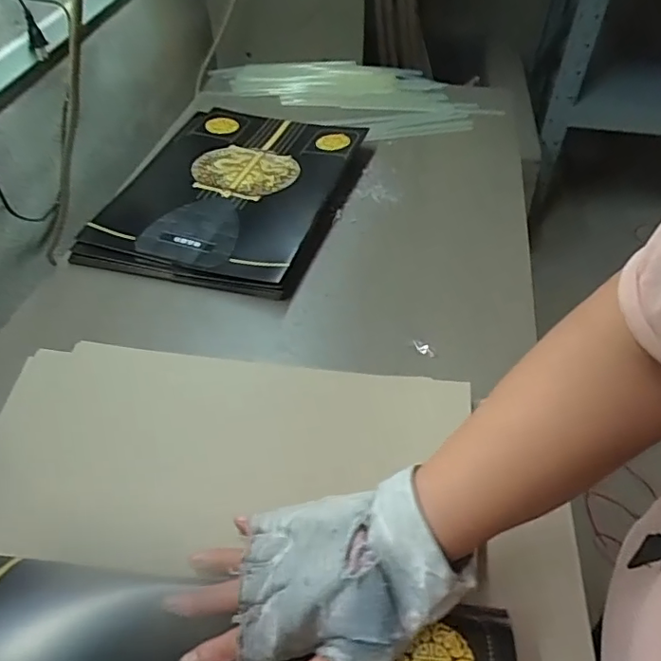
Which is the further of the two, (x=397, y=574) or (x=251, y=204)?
(x=251, y=204)

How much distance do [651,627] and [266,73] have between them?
110.4cm

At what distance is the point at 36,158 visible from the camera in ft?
2.696

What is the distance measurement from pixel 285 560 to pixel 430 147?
0.763m

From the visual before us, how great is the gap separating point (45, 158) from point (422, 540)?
80.1cm

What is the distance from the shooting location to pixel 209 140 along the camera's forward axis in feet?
2.894

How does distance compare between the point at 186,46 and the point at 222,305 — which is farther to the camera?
the point at 186,46

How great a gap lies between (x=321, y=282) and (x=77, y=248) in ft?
1.041

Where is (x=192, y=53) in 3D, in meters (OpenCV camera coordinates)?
(-0.295, -0.595, 1.179)

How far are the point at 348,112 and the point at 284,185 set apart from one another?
1.028 feet

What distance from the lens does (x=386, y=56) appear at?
226.3cm

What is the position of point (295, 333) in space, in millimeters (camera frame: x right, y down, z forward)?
(-40, 3, 634)

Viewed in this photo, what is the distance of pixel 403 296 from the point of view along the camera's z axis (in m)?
0.702

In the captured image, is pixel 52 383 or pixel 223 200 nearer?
pixel 52 383

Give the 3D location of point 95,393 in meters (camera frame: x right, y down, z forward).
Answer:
(-0.229, 0.061, 0.539)

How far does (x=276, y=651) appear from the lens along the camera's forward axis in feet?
1.129

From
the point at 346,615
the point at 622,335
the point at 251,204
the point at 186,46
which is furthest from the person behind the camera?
the point at 186,46

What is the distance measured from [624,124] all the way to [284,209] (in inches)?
56.57

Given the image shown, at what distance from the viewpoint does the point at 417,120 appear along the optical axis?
987 mm

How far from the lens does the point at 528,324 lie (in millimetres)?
720

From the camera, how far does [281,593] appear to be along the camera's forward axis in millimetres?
365

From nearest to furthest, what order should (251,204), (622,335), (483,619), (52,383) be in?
(622,335) < (483,619) < (52,383) < (251,204)

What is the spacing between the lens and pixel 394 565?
1.142 ft
